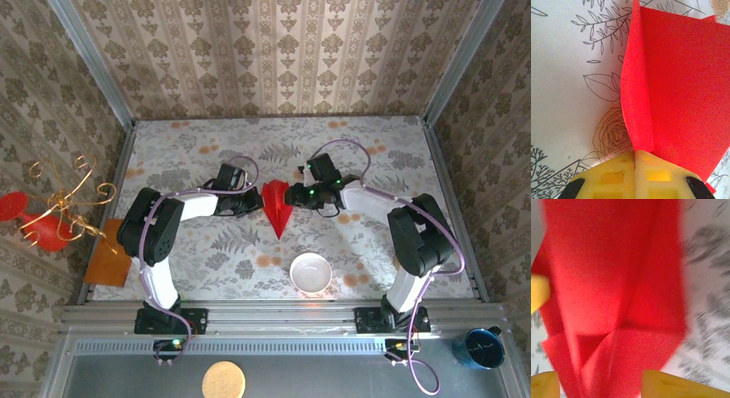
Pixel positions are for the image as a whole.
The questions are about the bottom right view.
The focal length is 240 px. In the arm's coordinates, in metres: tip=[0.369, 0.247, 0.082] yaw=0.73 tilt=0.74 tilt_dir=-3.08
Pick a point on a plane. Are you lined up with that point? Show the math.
Plane: pixel (614, 266)
Going straight down, the gripper lands at: (660, 347)
Gap right in the picture: about -0.025 m
Gap up in the picture: about 0.051 m
Picture right, in the arm's axes = (cos(yaw), sin(yaw)) = (cos(0.73), sin(0.73)) = (0.745, 0.667)
Picture up, in the arm's axes = (-sin(yaw), cos(yaw)) = (-0.667, 0.745)
Move = gap right * picture right + gap up * picture up = -0.025 * (0.745, 0.667) + 0.051 * (-0.667, 0.745) = (-0.053, 0.021) m
Goal = tip + move = (0.369, 0.247) + (-0.053, 0.021) = (0.316, 0.268) m
Length of the move = sqrt((-0.053)^2 + 0.021^2) = 0.057 m
Lined up (within 0.02 m)? 0.057 >= 0.02, so no
